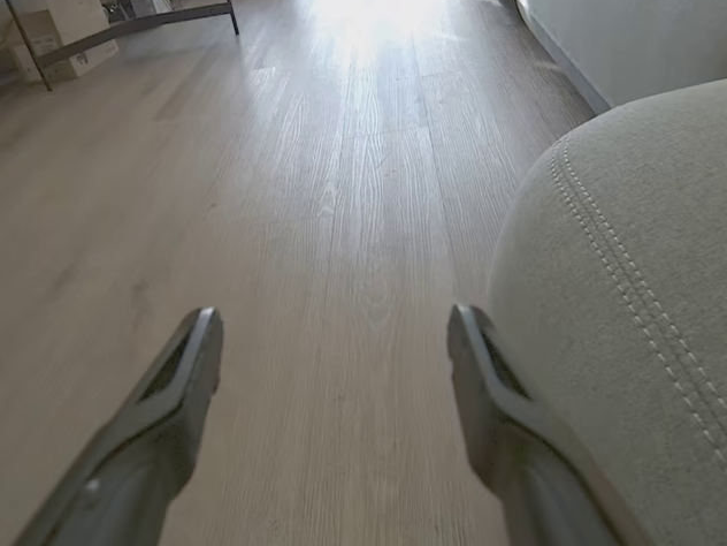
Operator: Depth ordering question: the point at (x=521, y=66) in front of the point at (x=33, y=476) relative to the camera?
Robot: No.
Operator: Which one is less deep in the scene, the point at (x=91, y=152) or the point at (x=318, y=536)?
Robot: The point at (x=318, y=536).
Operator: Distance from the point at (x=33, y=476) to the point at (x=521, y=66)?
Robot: Approx. 1206 mm.
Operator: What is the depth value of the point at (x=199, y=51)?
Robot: Approx. 1953 mm.
